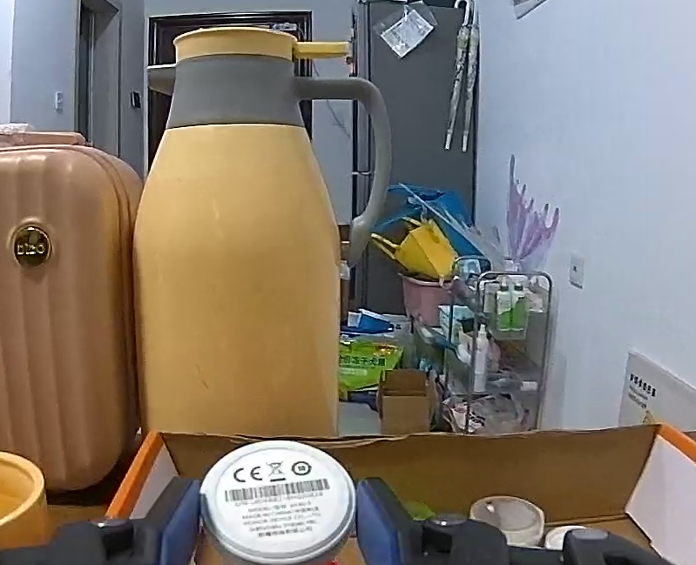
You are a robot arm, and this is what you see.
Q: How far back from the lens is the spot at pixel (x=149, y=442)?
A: It's 34.0 cm away.
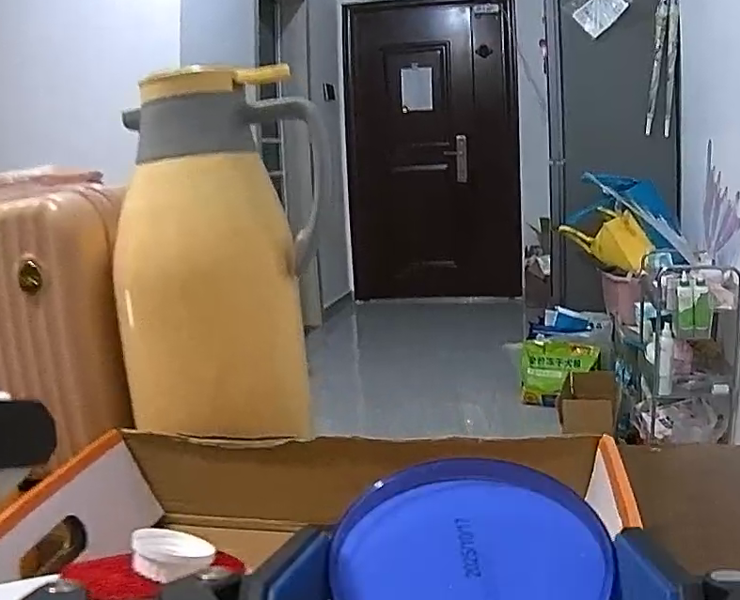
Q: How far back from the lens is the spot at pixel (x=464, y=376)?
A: It's 331.3 cm away.
